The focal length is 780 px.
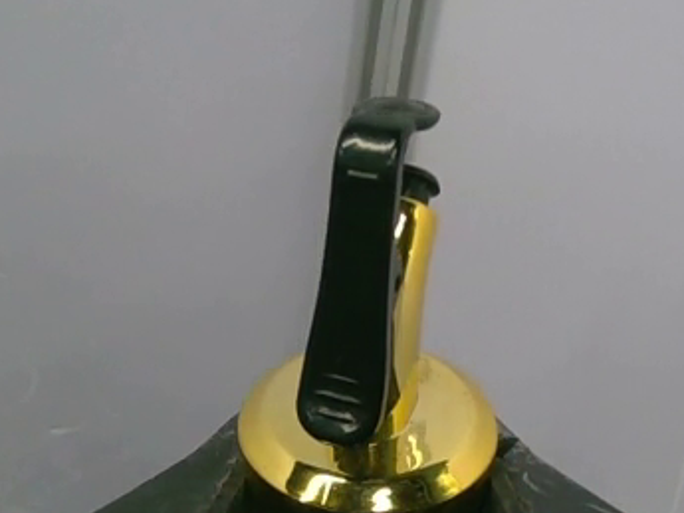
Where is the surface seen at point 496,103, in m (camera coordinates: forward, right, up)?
(0.393, 0.078, 0.077)

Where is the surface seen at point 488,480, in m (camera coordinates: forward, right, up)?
(0.100, 0.019, -0.030)

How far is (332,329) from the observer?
0.10 meters

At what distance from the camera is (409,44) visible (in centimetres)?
41.1

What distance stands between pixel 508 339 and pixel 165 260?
0.19m

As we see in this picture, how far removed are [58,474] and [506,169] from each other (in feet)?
0.96

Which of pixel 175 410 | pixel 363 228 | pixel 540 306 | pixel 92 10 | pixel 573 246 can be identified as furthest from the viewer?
pixel 175 410

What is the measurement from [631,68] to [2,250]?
283mm

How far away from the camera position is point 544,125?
375 millimetres

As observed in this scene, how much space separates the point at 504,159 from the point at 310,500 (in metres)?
0.32

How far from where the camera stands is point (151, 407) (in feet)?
1.47

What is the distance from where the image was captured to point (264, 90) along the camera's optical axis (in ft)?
1.30

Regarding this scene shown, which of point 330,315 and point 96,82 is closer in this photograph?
point 330,315

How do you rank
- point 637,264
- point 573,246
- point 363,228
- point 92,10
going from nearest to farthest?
point 363,228 → point 92,10 → point 637,264 → point 573,246

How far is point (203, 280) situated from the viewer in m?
0.43

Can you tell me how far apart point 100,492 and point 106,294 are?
139mm

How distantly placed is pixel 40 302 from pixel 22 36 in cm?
12.3

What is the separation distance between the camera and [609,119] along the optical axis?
34.8cm

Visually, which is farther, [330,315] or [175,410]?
[175,410]

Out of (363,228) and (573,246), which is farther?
(573,246)

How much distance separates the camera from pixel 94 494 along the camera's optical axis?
0.45 meters

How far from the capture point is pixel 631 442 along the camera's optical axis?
0.39 m

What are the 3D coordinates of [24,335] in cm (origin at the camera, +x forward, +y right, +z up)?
(36.9, -14.9, -3.8)
